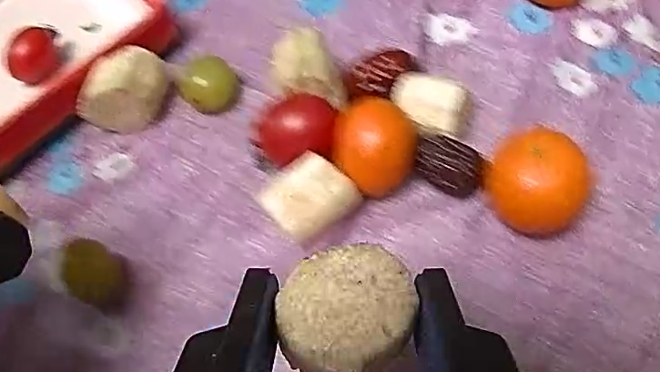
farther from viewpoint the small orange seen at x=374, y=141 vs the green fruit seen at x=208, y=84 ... The green fruit
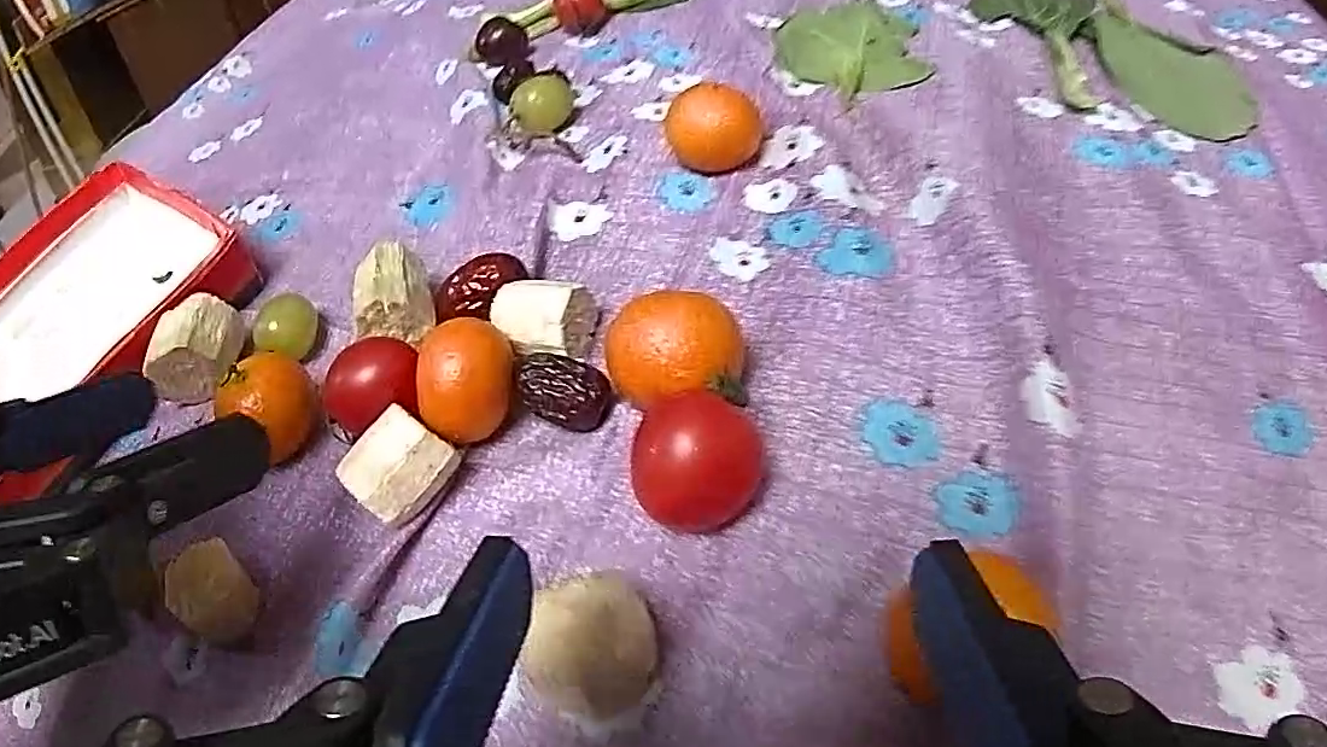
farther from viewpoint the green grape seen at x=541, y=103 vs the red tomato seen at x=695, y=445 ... The green grape
